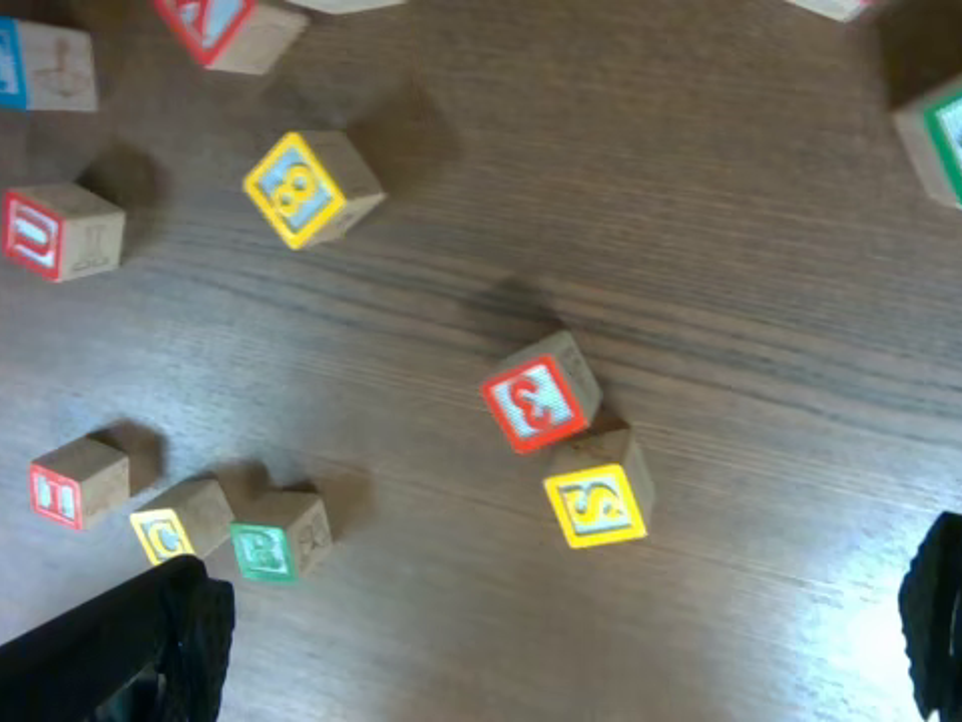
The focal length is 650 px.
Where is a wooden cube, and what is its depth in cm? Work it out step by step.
Pixel: (83, 470)
Edge pixels: (80, 440), (80, 528)
Span in the image = 528 - 440 = 88 px
True span ~ 4.6 cm
Distance from the camera = focal length * true span / span in the image = 650 * 4.6 / 88 = 34.0 cm
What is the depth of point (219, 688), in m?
0.091
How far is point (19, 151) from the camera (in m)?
0.293
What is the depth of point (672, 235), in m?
0.229
